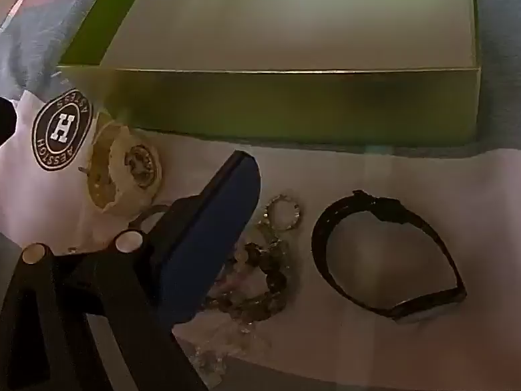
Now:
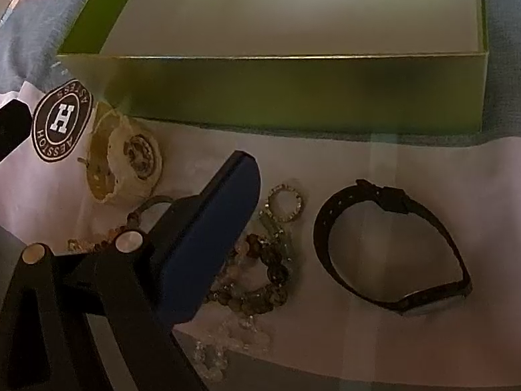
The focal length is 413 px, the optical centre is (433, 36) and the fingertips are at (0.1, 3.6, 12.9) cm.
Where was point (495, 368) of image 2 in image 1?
[488, 374]
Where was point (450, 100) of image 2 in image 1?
[444, 113]
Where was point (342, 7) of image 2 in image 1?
[338, 20]
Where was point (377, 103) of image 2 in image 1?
[372, 116]
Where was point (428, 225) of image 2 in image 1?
[423, 234]
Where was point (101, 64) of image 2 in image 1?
[101, 75]
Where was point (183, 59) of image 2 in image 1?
[182, 72]
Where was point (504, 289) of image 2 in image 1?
[497, 297]
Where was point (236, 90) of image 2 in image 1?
[234, 102]
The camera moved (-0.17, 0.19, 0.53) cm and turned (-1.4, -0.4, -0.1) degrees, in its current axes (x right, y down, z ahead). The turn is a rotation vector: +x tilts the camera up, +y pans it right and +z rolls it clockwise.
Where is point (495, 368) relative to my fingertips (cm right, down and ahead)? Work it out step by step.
Match in image 1: (488, 374)
Lens distortion: too large to triangulate
Estimated depth ≈ 14.2 cm
Right of the camera ≈ 2.9 cm
Down from the camera ≈ 15.2 cm
From the fingertips = (right, down, depth) - fingertips = (2.9, 15.2, 14.2) - (0.1, 3.6, 12.9) = (2.8, 11.6, 1.3) cm
If I closed now, would that point be between the fingertips? no
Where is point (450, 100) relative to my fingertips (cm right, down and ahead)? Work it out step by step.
Match in image 1: (444, 113)
Lens distortion: small
Corrected for the turn = (444, 113) rotated by (1.4, 0.4, 0.1) degrees = (447, 103)
Shift in x = 447 - 450 = -3 px, too small to triangulate
Estimated depth ≈ 19.5 cm
Right of the camera = (x - centre x) * depth / focal length = (450 - 433) * 19.5 / 413 = 0.8 cm
Down from the camera = (y - centre y) * depth / focal length = (100 - 36) * 19.5 / 413 = 3.0 cm
From the fingertips = (right, down, depth) - fingertips = (0.8, 3.0, 19.5) - (0.1, 3.6, 12.9) = (0.7, -0.6, 6.6) cm
If I closed now, would that point be between the fingertips? no
